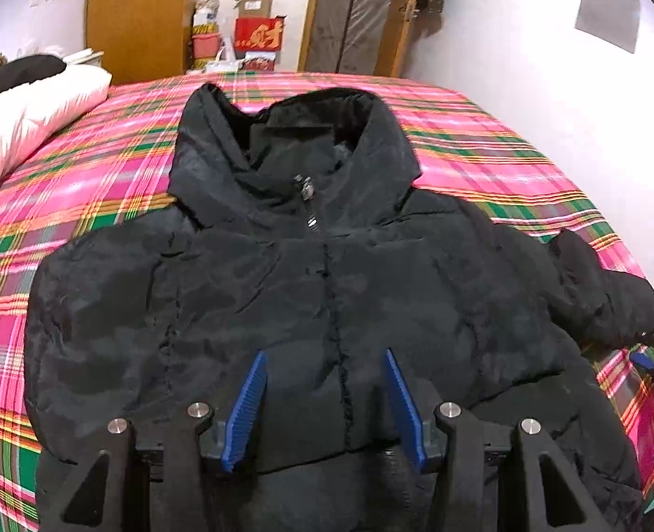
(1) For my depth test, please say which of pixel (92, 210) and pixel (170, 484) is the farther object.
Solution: It would be pixel (92, 210).
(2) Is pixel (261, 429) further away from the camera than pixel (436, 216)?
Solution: no
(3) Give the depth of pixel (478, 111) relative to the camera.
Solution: Close to 752 millimetres.
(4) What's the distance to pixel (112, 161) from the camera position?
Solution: Maybe 351 millimetres.
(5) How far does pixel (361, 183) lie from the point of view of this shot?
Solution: 270 millimetres.
